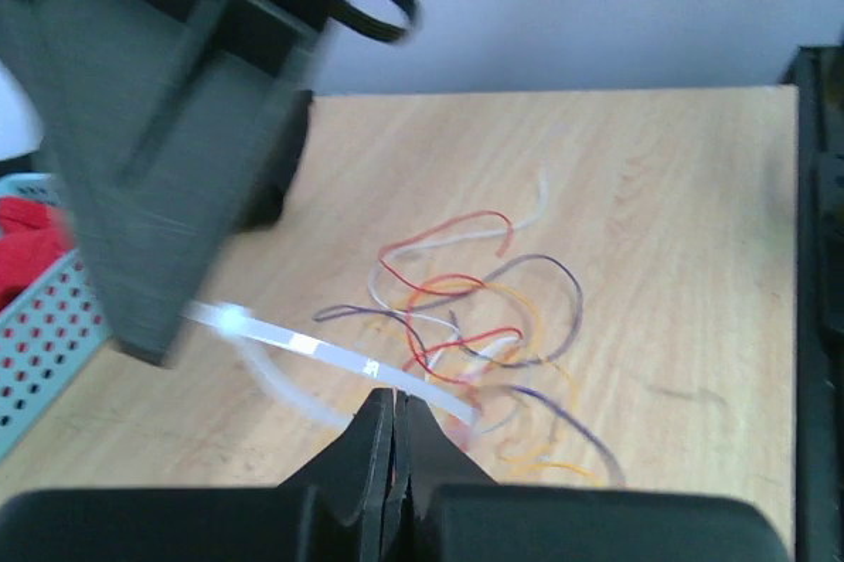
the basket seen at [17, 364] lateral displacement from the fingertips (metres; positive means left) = 0.270
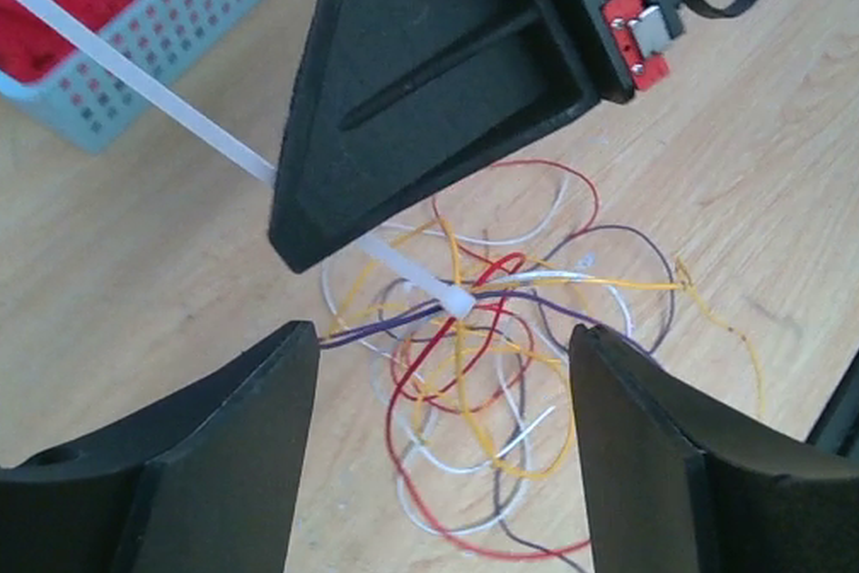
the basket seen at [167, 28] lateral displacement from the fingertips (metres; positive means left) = 0.183
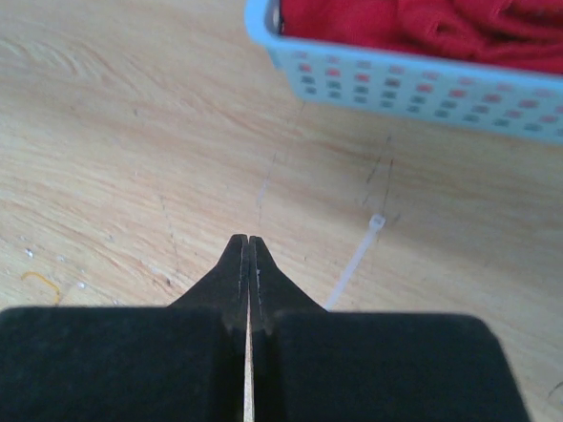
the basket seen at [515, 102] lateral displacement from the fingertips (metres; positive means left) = -0.122
